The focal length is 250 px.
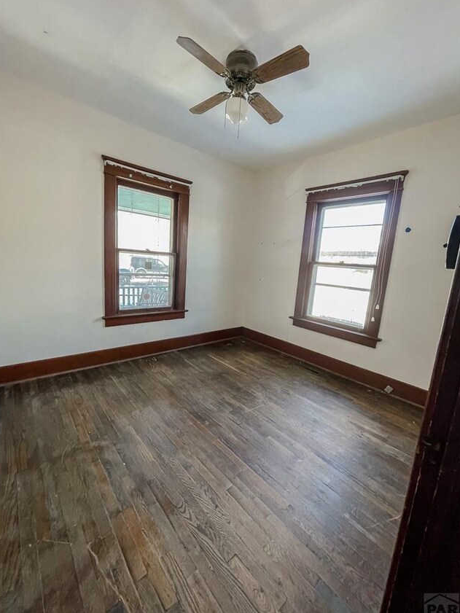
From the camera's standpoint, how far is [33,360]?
2614 millimetres

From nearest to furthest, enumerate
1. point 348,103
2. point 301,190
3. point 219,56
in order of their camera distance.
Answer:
point 219,56 < point 348,103 < point 301,190

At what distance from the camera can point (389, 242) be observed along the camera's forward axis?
275 cm

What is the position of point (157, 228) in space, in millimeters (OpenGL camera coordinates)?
(-949, 1024, -3335)

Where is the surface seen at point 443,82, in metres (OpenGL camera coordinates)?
(1.60, 1.68, -1.91)

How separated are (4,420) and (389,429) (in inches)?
124

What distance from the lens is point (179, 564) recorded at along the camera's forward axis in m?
1.13

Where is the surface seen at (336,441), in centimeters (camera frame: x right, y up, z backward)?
(84, -107, -201)

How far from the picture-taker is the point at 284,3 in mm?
1422

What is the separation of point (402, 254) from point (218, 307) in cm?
257

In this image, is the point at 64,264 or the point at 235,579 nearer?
the point at 235,579

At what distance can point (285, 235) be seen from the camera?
3798 millimetres

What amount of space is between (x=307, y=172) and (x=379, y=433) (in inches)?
126

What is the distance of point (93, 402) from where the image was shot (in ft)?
7.50

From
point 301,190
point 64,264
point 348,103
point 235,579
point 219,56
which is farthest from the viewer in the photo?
point 301,190

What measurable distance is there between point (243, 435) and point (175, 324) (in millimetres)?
2053

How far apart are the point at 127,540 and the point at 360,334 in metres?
2.85

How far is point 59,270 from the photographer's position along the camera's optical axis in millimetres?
2657

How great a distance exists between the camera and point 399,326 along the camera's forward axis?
274 cm

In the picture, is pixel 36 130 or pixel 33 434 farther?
pixel 36 130

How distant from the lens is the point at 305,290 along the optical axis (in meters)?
3.59

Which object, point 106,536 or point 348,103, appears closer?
point 106,536

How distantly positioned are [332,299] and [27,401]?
347 centimetres
